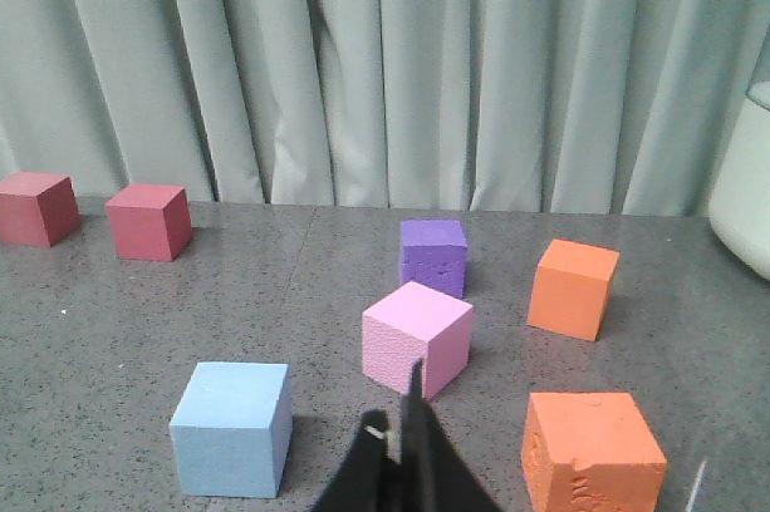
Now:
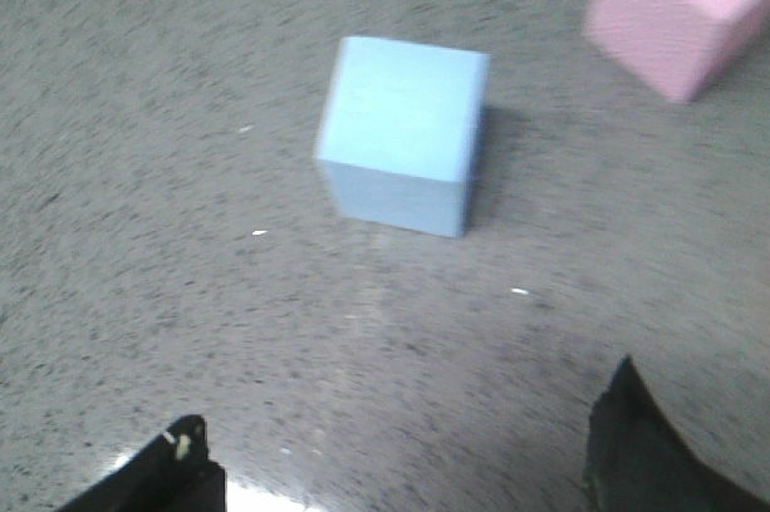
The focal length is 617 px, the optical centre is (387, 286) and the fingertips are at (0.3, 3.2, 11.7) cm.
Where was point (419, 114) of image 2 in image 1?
[244, 396]
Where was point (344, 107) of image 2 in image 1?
[193, 396]
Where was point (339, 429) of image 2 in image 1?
out of view
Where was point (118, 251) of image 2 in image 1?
out of view
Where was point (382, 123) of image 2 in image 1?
[218, 402]
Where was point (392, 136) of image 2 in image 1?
[225, 408]
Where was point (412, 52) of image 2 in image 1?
[241, 366]
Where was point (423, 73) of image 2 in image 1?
[249, 376]
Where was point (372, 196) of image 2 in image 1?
[208, 459]
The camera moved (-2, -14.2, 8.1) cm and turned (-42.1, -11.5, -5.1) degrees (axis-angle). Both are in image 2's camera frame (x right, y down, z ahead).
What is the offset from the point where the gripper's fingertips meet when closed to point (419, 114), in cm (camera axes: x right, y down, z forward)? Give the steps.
Same point in image 1: (244, 396)
Lens distortion: small
Corrected for the turn = (244, 396) rotated by (42.1, 11.5, 5.1) degrees = (376, -107)
Parallax in y = -107 - 114 = -221 px
Pixels from centre = -107 - 286 = -393 px
Depth = (focal length * move down - pixels from centre * move ahead) / parallax = (617 * (-14.2) - (-393) * 8.1) / (-221) = (-8761.4 - (-3183.3)) / (-221) = -5578.1 / (-221) = 25.2 cm
Right of the camera = (x - centre x) * depth / focal length = (419 - 387) * 25.2 / 617 = 1.3 cm
Down from the camera = (y - centre y) * depth / focal length = (114 - 286) * 25.2 / 617 = -7.0 cm
Offset = (right, down, depth) - fingertips = (1.3, -7.0, 25.2) - (0.3, 3.2, 11.7) = (1.0, -10.2, 13.5) cm
Would closing now pinch that exact spot? no
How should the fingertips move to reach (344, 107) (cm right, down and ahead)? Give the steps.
Same point in image 1: (193, 396)
Lens distortion: small
Corrected for the turn = (193, 396) rotated by (42.1, 11.5, 5.1) degrees = (320, -110)
Parallax in y = -110 - 107 = -217 px
Pixels from centre = -110 - 286 = -396 px
Depth = (focal length * move down - pixels from centre * move ahead) / parallax = (617 * (-14.2) - (-396) * 8.1) / (-217) = (-8761.4 - (-3207.6)) / (-217) = -5553.8 / (-217) = 25.6 cm
Right of the camera = (x - centre x) * depth / focal length = (344 - 387) * 25.6 / 617 = -1.8 cm
Down from the camera = (y - centre y) * depth / focal length = (107 - 286) * 25.6 / 617 = -7.4 cm
Offset = (right, down, depth) - fingertips = (-1.8, -7.4, 25.6) - (0.3, 3.2, 11.7) = (-2.1, -10.6, 13.9) cm
Would closing now pinch that exact spot? no
